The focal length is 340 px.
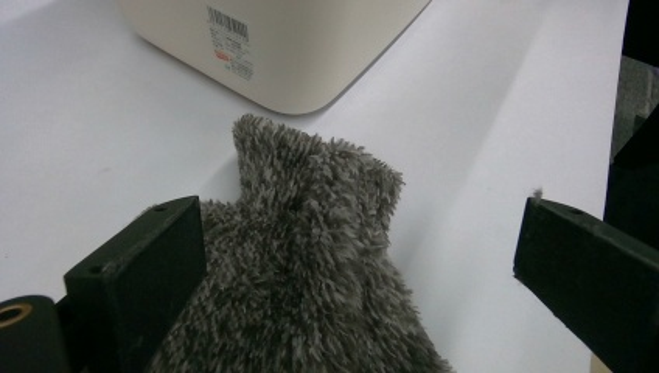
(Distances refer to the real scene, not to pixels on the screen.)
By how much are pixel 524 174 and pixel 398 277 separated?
0.472 ft

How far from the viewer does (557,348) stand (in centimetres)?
15.6

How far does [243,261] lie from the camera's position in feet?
0.369

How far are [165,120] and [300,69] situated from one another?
0.095 meters

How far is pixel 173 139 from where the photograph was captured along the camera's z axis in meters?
0.200

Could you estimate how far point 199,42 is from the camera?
0.190 meters

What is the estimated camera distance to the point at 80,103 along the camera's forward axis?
208 mm

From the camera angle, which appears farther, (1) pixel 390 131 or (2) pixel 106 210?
(1) pixel 390 131

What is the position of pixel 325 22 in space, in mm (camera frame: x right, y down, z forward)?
(-2, -75, 153)

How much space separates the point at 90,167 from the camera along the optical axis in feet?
0.605

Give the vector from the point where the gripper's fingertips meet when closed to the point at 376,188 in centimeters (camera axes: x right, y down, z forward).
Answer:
(1.0, -0.7, 2.7)

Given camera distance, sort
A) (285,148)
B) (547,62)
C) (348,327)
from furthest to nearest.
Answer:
(547,62), (285,148), (348,327)

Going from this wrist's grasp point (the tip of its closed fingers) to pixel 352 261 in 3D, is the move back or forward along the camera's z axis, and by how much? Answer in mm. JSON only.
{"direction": "back", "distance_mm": 18}

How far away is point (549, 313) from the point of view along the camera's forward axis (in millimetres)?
164

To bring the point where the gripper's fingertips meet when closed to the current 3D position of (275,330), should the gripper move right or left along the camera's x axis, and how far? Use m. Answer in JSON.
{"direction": "left", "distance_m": 0.025}

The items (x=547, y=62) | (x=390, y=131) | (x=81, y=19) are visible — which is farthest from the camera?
(x=547, y=62)

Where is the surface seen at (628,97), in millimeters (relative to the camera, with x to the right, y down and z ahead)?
(1199, -359, 1343)

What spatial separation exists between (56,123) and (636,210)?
0.442 metres

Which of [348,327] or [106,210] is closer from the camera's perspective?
[348,327]

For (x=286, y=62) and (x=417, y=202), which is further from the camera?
(x=417, y=202)

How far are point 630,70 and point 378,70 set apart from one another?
177.2 cm

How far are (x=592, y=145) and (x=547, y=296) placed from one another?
0.664 ft

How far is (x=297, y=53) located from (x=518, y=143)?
158 millimetres

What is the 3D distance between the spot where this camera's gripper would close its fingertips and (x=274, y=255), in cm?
3.3

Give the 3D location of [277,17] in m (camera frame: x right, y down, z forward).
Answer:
(-0.023, -0.074, 0.147)

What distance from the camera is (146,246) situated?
0.066m

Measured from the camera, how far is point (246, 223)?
123mm
